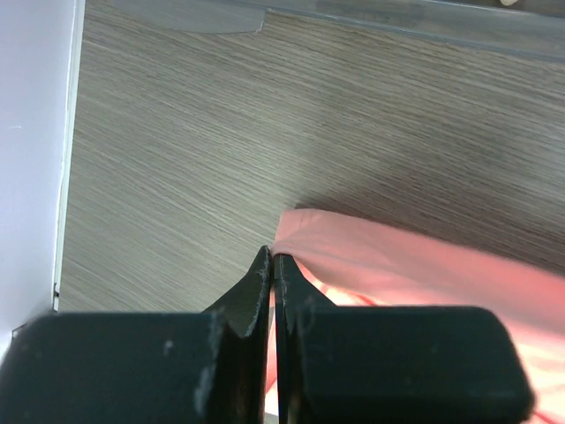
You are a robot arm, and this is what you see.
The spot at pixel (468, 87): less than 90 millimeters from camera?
No.
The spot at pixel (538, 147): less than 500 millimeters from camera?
Yes.
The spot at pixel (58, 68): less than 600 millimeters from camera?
Yes.
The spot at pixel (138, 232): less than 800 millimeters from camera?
Yes.
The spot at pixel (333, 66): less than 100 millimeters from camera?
No.
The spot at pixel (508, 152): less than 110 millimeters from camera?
No.
